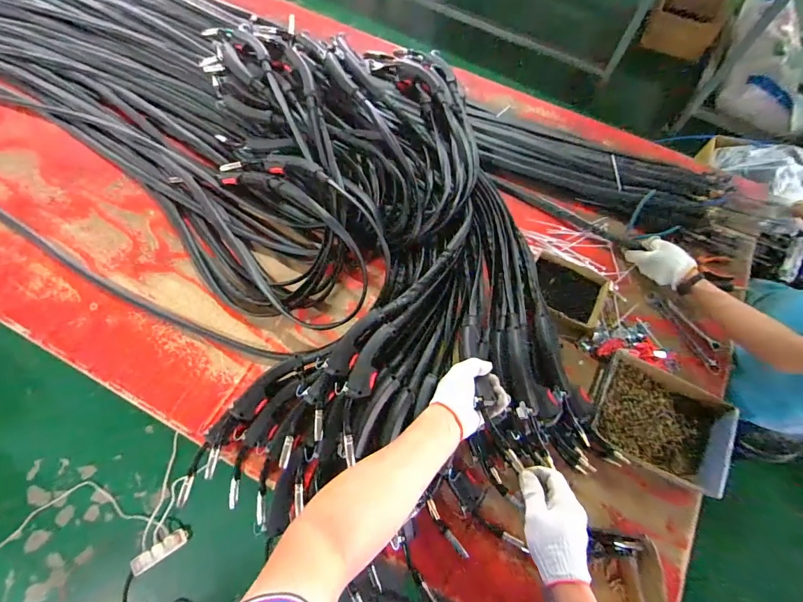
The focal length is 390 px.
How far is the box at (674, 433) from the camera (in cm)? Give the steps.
Opposite edges: (592, 387), (732, 457)
Real size: about 31.1 cm
Size in pixels = sqrt((732 - 592)^2 + (457 - 387)^2) = 157 px
Distance = focal length * real size / size in pixels = 390 * 31.1 / 157 = 77.3 cm
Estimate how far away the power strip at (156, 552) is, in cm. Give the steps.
Opposite edges: (130, 570), (188, 531)
Real size: about 24.3 cm
Size in pixels = sqrt((188 - 130)^2 + (570 - 531)^2) = 70 px
Distance = focal length * real size / size in pixels = 390 * 24.3 / 70 = 135.4 cm
